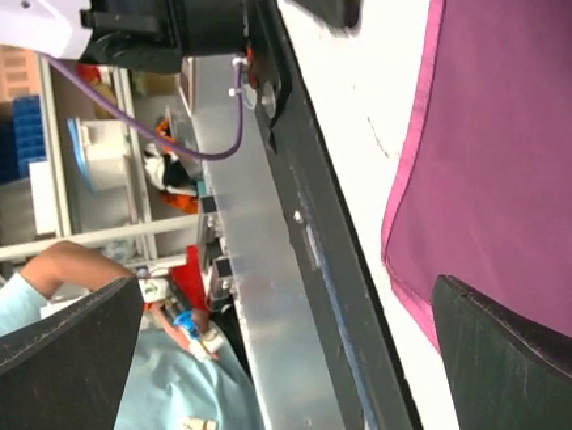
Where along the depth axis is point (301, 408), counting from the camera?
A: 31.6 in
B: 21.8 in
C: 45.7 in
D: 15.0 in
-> B
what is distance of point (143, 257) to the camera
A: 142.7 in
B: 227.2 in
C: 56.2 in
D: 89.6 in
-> D
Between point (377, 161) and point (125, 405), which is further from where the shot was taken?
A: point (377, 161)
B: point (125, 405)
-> B
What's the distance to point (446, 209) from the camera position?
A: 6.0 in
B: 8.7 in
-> B
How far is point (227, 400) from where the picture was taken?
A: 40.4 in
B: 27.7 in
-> A
